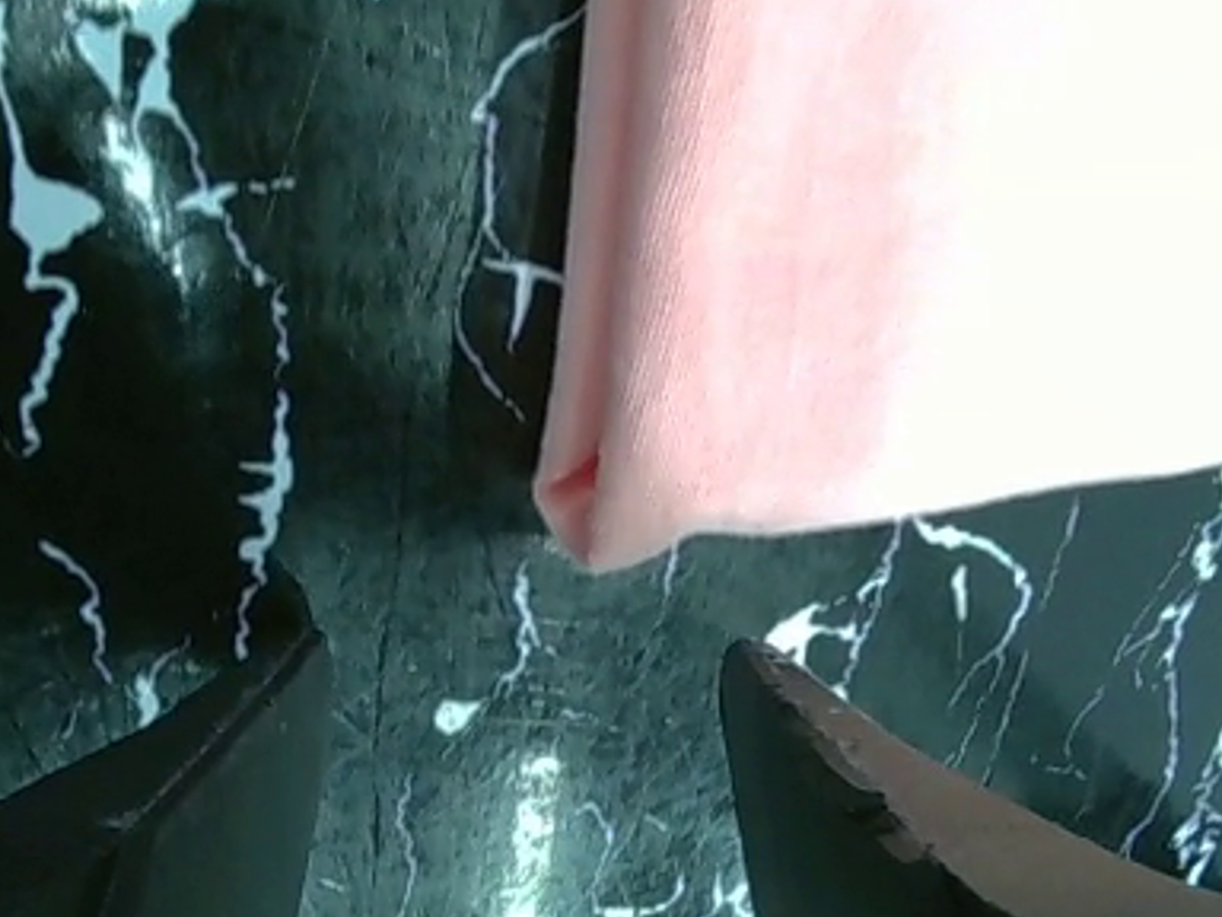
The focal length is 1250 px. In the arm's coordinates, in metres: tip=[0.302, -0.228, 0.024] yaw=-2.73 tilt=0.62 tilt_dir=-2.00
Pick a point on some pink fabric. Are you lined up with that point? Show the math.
Pink fabric: pixel (1064, 106)
Spot straight below the gripper: (467, 620)
Offset right in the image ≈ 0.063 m
Offset up in the image ≈ 0.064 m
Image right, in the arm's axes = (cos(yaw), sin(yaw)) = (cos(-2.73), sin(-2.73)) = (-0.916, -0.400)
Image up, in the arm's axes = (-sin(yaw), cos(yaw)) = (0.400, -0.916)
Move = offset right × image right + offset up × image up = 0.063 × (-0.916, -0.400) + 0.064 × (0.400, -0.916) = (-0.032, -0.084) m
Goal = tip + move = (0.302, -0.228) + (-0.032, -0.084) = (0.270, -0.312) m
Distance to move = √((-0.032)² + (-0.084)²) = 0.090 m
Lined up (within 0.02 m)? 0.090 ≥ 0.02, so no
